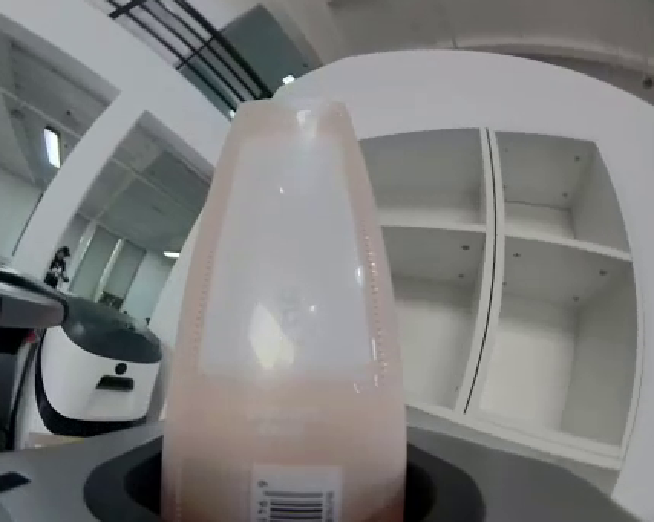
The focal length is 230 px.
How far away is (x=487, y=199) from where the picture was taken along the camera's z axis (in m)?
0.413

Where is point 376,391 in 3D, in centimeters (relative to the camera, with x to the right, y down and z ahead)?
(1.8, 4.3, 7.1)

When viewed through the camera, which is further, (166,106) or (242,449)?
(166,106)

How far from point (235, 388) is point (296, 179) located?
0.092 m

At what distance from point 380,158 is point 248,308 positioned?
715mm

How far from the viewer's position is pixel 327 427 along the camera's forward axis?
6.3 cm

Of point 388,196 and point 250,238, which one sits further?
point 388,196

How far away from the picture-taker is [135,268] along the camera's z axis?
453.9 centimetres

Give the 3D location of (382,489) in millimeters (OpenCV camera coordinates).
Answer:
(23, 74, 55)

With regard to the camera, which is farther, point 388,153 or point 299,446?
point 388,153

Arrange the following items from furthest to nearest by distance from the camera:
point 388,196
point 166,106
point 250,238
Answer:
point 166,106
point 388,196
point 250,238

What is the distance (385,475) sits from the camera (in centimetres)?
5.8

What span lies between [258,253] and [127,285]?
6.410m

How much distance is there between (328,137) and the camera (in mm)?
122

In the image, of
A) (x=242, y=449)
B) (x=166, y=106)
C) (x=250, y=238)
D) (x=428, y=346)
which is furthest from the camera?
(x=166, y=106)

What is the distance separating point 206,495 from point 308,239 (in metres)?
0.104

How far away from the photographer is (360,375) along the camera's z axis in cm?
7.3

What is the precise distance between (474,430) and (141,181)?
3.019m

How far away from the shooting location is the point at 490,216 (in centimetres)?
39.3

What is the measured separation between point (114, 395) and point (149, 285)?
516.6cm

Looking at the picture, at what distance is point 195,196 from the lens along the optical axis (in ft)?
6.955

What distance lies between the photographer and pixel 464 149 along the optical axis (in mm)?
560

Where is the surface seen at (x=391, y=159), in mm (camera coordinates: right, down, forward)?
(191, -296, 680)
